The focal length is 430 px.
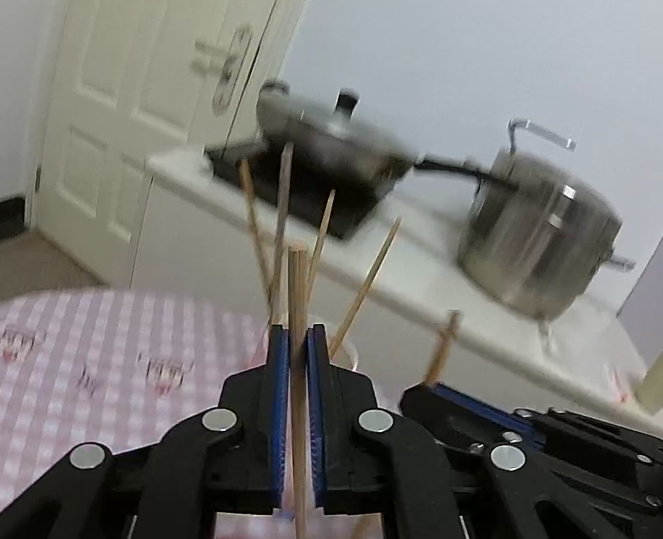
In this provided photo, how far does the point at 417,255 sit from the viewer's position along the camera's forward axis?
0.642m

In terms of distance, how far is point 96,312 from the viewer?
34.5cm

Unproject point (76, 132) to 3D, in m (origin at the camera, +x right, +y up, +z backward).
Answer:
(-0.775, 0.409, -1.087)

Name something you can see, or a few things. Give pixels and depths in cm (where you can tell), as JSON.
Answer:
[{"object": "white counter", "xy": [431, 289], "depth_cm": 55.9}, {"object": "wooden chopstick", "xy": [298, 523]}, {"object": "lidded pan", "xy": [336, 144], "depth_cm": 55.4}, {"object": "cream door", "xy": [171, 47], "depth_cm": 90.1}, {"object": "pink checked table", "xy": [18, 393], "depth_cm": 23.7}, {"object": "steel pot", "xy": [535, 248], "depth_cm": 54.6}]

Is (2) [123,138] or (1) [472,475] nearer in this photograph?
(1) [472,475]

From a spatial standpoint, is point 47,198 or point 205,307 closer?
point 205,307

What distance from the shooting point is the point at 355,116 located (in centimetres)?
85.8

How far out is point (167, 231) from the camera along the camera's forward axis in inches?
21.95

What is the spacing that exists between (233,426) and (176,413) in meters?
0.254

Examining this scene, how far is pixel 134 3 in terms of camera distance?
0.884m

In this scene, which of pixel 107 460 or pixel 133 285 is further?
pixel 133 285

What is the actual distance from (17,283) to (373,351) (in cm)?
113.5

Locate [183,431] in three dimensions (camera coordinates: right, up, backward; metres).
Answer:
(-0.028, -0.032, -0.075)

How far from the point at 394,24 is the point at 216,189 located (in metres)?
0.531

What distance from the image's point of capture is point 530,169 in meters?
0.535

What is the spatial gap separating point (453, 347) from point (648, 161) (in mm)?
626

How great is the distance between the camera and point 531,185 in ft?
1.732

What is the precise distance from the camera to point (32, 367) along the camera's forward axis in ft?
0.855
